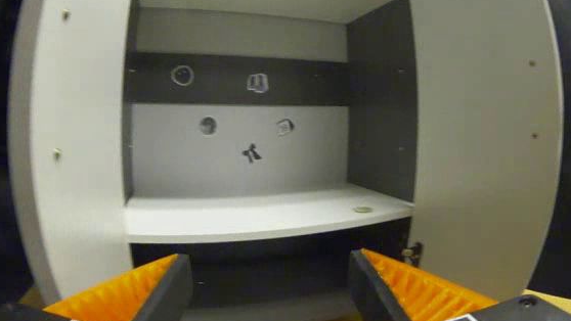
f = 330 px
Relative to the camera, is point (393, 102) nearer than the cabinet at (259, 159)?
=> Yes.
Quick one: depth of point (525, 130)?
=> 33.1 centimetres.
How far does point (99, 117) lie from the point of view of this shot?
=> 27.2 centimetres.
How far into the scene is point (247, 116), counting from the camera?
=> 68.6 centimetres.
please estimate depth for point (535, 144)
=> 31.8 centimetres.
How far does point (367, 25) lie from the point of view of this shot?
=> 64.3 centimetres.
